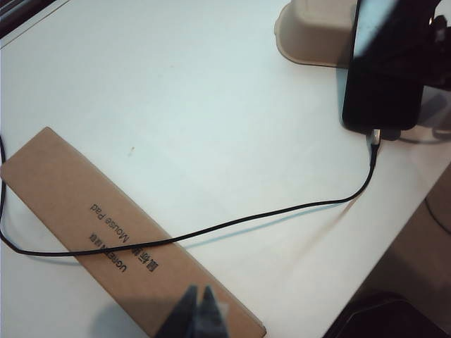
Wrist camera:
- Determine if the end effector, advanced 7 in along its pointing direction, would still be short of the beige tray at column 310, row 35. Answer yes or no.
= Yes.
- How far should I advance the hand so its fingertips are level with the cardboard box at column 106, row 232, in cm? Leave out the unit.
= 16.2
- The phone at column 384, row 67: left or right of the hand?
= right
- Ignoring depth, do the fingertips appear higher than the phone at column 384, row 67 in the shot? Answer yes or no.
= No.
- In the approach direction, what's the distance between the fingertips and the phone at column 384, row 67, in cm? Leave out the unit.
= 31.7
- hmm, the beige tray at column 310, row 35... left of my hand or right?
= right
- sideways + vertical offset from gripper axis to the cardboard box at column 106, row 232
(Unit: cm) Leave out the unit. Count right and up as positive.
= (-10.6, -11.2)
